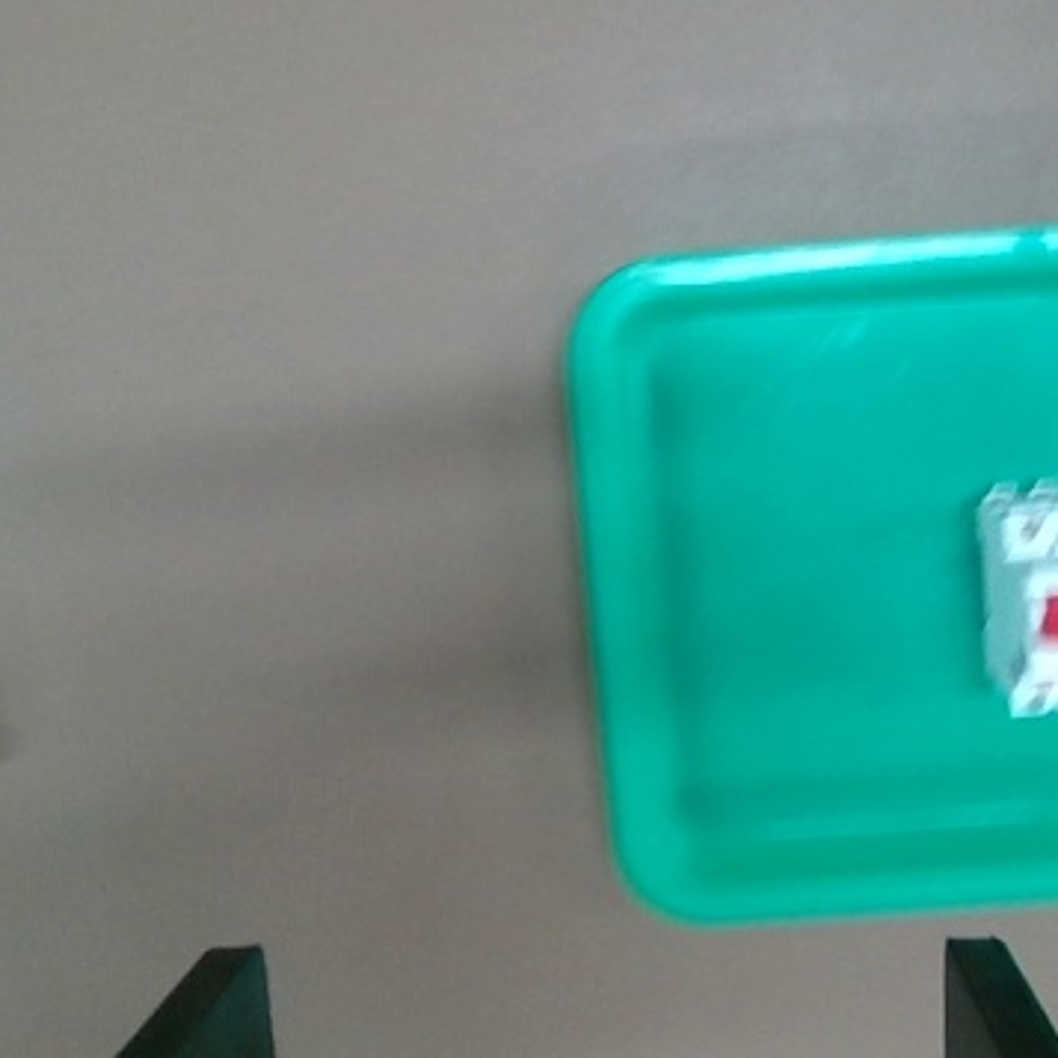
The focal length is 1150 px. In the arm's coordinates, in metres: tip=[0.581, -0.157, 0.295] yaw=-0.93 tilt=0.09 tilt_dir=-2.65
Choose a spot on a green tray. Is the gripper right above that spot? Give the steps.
Green tray: at (798, 419)
Where the gripper would land: (658, 541)
Error right in the image ≈ 0.055 m
Error up in the image ≈ 0.047 m
Image right, in the arm's axes = (cos(yaw), sin(yaw)) = (cos(-0.93), sin(-0.93)) = (0.598, -0.802)
Image up, in the arm's axes = (-sin(yaw), cos(yaw)) = (0.802, 0.598)
Move = error right × image right + error up × image up = 0.055 × (0.598, -0.802) + 0.047 × (0.802, 0.598) = (0.071, -0.016) m
Target = tip + move = (0.581, -0.157) + (0.071, -0.016) = (0.652, -0.173) m
Length of the move = √(0.071² + (-0.016)²) = 0.073 m
Lined up (within 0.02 m)? 0.073 ≥ 0.02, so no
